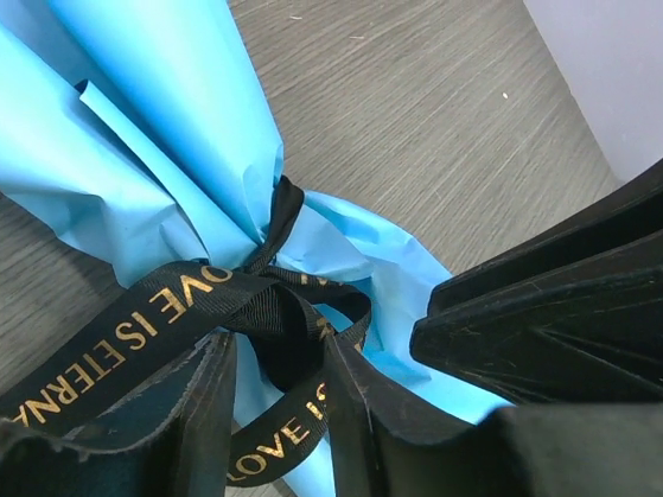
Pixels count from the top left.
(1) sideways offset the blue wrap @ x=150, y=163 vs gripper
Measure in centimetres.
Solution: left 3.5
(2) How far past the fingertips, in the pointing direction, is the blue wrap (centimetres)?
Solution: 2.7
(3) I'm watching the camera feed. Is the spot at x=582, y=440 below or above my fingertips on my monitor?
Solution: below
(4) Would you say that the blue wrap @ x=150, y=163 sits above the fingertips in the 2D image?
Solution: yes
